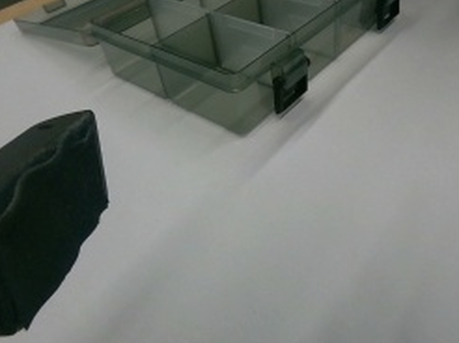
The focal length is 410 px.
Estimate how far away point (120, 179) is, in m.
0.207
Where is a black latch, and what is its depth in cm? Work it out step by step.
Position in the image: (290, 69)
Endpoints: (291, 53), (291, 105)
Apparent size = 105 - 53 = 52 px
Real size ~ 3.0 cm
Depth = focal length * real size / apparent size = 410 * 3.0 / 52 = 23.7 cm
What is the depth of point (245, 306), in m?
0.149
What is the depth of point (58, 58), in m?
0.317
